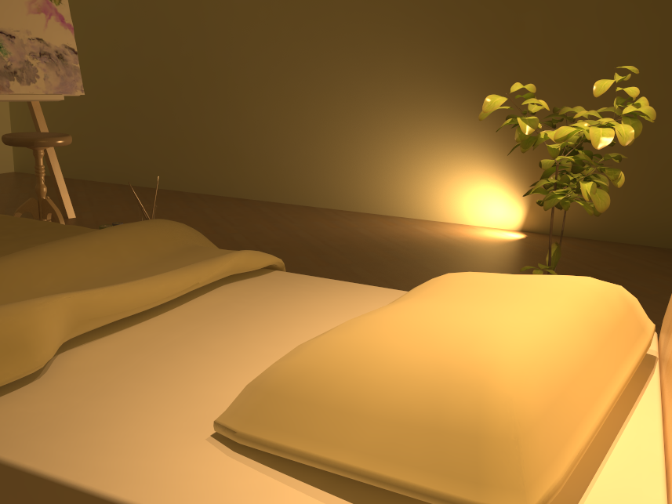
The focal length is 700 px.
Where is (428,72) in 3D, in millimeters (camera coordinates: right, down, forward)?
(583, -1133, 4438)

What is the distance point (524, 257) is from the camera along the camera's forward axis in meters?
3.76

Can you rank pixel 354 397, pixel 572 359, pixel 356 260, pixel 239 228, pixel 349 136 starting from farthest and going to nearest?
pixel 349 136 > pixel 239 228 > pixel 356 260 > pixel 572 359 > pixel 354 397

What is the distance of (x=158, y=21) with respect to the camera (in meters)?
5.12

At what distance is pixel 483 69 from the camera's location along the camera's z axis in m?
4.31

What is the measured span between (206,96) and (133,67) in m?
0.68

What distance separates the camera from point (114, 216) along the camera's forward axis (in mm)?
4342

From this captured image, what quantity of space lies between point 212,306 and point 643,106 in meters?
1.02

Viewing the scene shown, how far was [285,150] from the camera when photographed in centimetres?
494

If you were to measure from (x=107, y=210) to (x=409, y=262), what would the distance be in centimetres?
213

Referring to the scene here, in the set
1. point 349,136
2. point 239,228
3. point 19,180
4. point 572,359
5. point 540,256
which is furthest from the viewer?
point 19,180

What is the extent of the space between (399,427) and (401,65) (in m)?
3.91

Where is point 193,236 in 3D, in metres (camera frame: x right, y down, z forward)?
(-0.42, -0.05, 2.04)

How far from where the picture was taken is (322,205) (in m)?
4.92

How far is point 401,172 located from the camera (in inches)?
183

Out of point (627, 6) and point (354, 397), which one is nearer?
point (354, 397)

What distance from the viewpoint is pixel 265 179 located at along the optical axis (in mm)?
5051

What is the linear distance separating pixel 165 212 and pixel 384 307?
11.8ft

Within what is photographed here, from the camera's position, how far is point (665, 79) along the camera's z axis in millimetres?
3944

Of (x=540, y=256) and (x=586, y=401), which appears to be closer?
(x=586, y=401)

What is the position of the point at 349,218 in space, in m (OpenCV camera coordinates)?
(0.09, -0.22, 4.60)

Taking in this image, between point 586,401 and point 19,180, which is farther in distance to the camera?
point 19,180

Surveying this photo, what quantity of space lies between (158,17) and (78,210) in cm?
163
